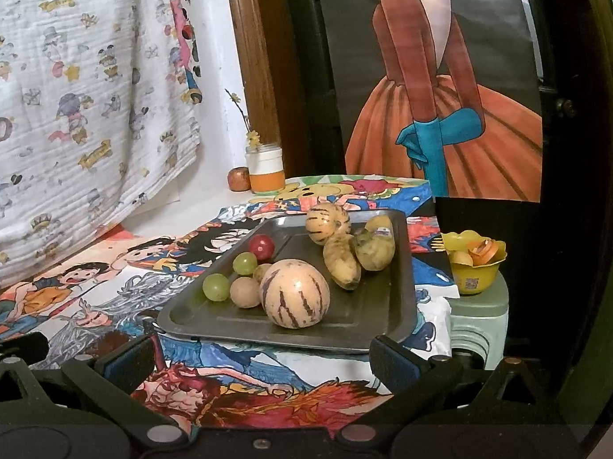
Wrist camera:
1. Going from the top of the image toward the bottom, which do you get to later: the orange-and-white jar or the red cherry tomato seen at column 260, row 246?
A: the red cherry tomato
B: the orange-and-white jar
A
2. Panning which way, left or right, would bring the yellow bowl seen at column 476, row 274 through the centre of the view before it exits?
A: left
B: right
B
